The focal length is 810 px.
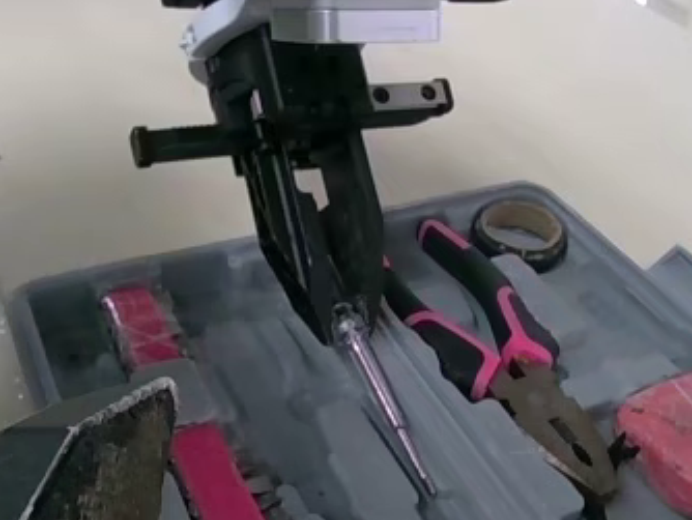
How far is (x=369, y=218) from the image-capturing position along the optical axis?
0.290 meters

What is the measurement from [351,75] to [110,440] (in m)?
0.210

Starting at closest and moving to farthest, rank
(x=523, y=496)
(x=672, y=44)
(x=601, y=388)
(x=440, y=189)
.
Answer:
(x=523, y=496)
(x=601, y=388)
(x=440, y=189)
(x=672, y=44)

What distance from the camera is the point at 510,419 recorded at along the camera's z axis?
10.84 inches

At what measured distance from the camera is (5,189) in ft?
1.300

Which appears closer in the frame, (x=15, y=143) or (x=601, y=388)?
(x=601, y=388)

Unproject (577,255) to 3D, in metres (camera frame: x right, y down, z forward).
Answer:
(0.102, -0.002, 0.361)

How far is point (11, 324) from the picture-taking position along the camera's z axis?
298mm

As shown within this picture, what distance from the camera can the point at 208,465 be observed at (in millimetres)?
247

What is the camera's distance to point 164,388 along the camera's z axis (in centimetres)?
10.0

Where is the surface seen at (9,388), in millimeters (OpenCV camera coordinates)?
(-120, 46, 291)

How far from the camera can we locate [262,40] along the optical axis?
265 millimetres

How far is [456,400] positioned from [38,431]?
0.217 metres

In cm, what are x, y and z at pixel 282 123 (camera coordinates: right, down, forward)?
(-2.0, -4.3, 26.8)

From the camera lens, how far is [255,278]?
32.9cm

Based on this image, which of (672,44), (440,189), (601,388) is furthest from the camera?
(672,44)

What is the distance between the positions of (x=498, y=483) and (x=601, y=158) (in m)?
0.252

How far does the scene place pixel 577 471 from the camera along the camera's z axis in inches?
10.21

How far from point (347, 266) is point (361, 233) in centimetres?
1.3

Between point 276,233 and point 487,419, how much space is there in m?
0.097

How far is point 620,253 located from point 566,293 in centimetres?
3.2

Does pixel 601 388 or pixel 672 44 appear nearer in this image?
pixel 601 388

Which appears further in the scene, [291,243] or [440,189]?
[440,189]
